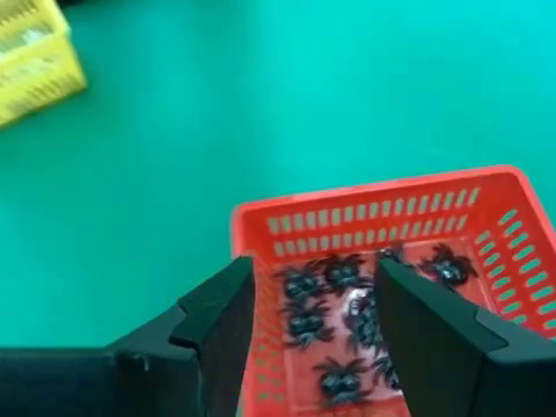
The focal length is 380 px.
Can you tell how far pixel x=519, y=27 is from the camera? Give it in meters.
0.33 meters.

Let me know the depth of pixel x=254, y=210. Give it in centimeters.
Around 20 centimeters.

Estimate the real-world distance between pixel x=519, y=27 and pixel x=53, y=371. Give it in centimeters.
Looks like 42 centimeters.

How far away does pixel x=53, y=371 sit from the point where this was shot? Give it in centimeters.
3 centimeters or so.

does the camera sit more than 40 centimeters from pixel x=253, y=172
No.

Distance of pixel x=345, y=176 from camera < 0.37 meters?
Yes.

